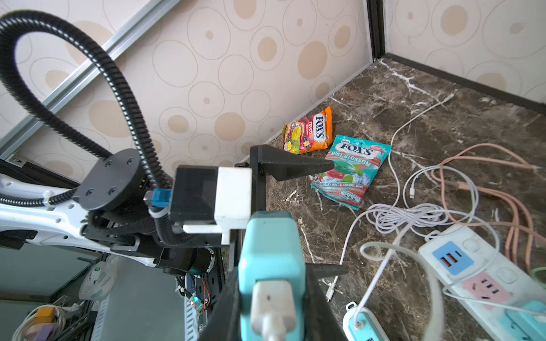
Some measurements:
Which is closest to the camera between the white USB connector at (272, 307) and the point at (357, 154)?
=> the white USB connector at (272, 307)
Which is closest to the camera between the plug at (270, 250) and the point at (400, 269)?
=> the plug at (270, 250)
Which is closest to the camera between the point at (328, 35) and the point at (336, 306)?
=> the point at (336, 306)
Which is closest to the camera between the point at (435, 250) and the point at (283, 287)?
=> the point at (283, 287)
Estimate how far from the lens the point at (399, 124) is.
=> approx. 461mm
